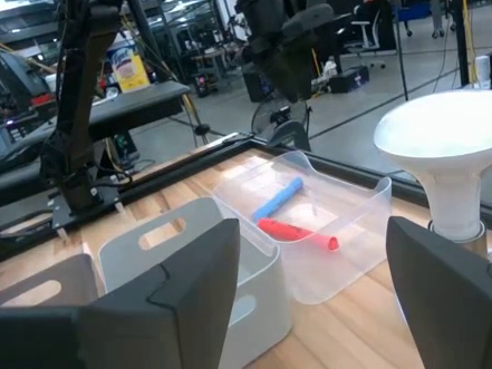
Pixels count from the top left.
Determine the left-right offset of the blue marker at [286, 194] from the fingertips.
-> Left: 0.8 cm
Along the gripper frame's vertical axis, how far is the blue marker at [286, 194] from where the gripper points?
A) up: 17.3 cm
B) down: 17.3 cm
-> B
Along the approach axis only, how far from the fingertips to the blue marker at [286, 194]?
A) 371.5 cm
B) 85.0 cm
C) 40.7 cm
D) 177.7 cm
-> C
